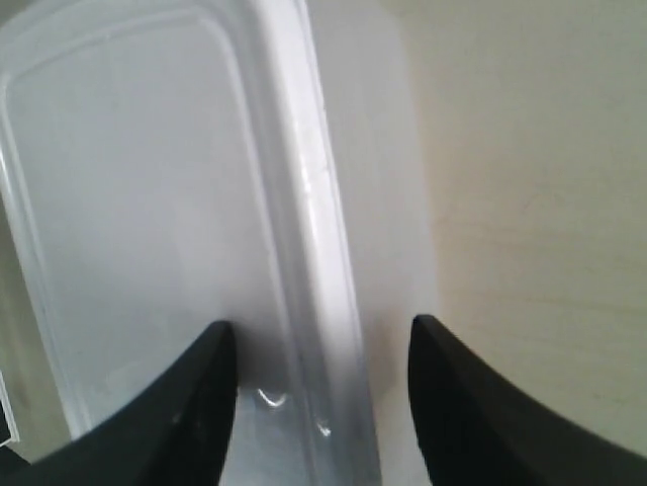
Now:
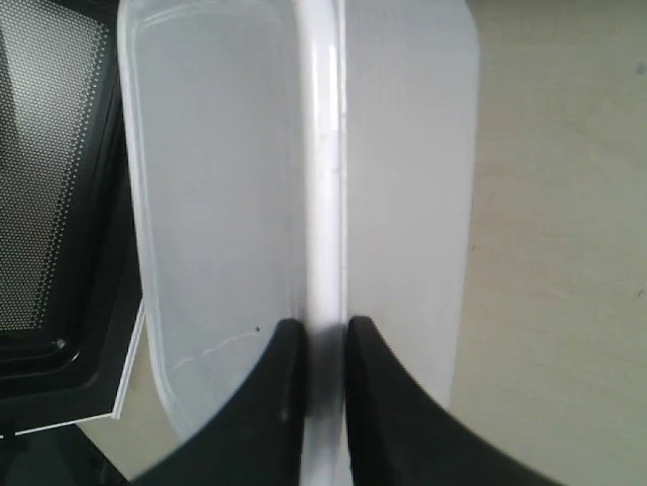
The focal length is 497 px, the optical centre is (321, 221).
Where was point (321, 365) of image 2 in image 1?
moved
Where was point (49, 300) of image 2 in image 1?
out of view
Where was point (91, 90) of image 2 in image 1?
out of view
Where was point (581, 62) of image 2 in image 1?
out of view
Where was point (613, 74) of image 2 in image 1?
out of view
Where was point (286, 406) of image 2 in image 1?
on the gripper
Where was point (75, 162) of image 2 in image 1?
out of view
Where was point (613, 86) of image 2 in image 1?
out of view
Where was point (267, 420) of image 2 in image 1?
on the gripper
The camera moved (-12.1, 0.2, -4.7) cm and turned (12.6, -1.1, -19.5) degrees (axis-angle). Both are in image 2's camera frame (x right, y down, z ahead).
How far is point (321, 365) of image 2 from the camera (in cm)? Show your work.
In image 1: it moved, so can't triangulate
Estimated depth ≈ 10.9 cm
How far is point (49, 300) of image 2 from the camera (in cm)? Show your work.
In image 1: out of view, so can't triangulate
Estimated depth ≈ 36.5 cm
